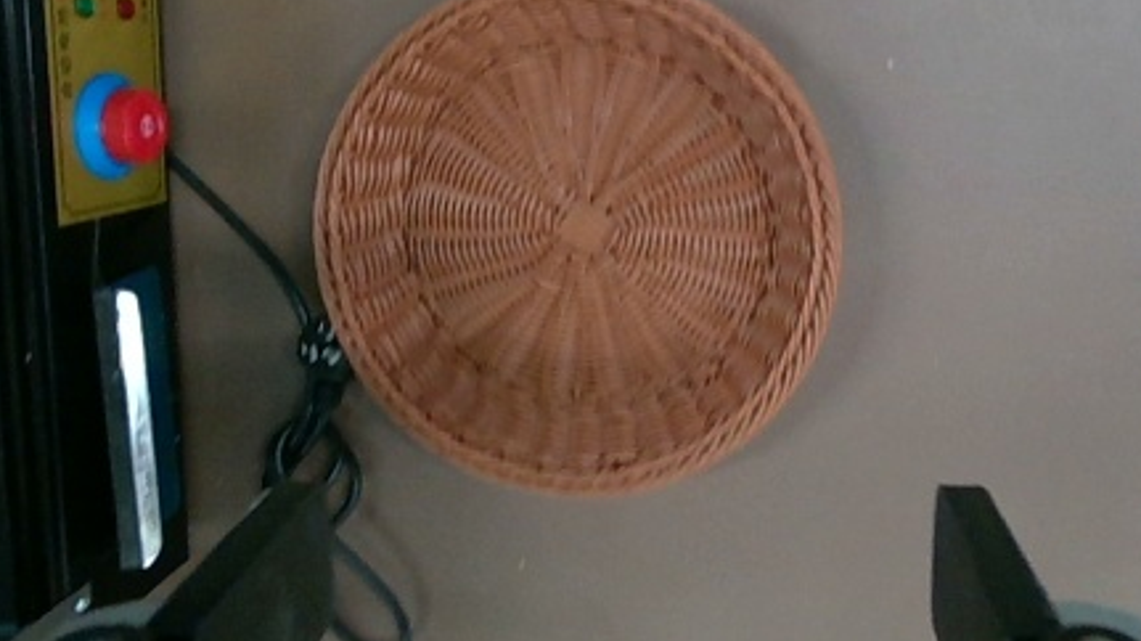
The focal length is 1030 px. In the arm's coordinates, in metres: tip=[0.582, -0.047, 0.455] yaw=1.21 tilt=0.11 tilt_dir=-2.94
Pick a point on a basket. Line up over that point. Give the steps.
Basket: pixel (575, 229)
Spot straight below the gripper: (737, 208)
Offset right in the picture ≈ -0.095 m
Offset up in the picture ≈ -0.011 m
Picture right, in the arm's axes = (cos(yaw), sin(yaw)) = (cos(1.21), sin(1.21)) = (0.353, 0.936)
Picture up, in the arm's axes = (-sin(yaw), cos(yaw)) = (-0.936, 0.353)
Move = offset right × picture right + offset up × picture up = -0.095 × (0.353, 0.936) + (-0.011) × (-0.936, 0.353) = (-0.023, -0.093) m
Goal = tip + move = (0.582, -0.047) + (-0.023, -0.093) = (0.559, -0.140) m
Length of the move = √((-0.023)² + (-0.093)²) = 0.096 m
Lined up before the move (within 0.02 m)? 0.096 ≥ 0.02, so no
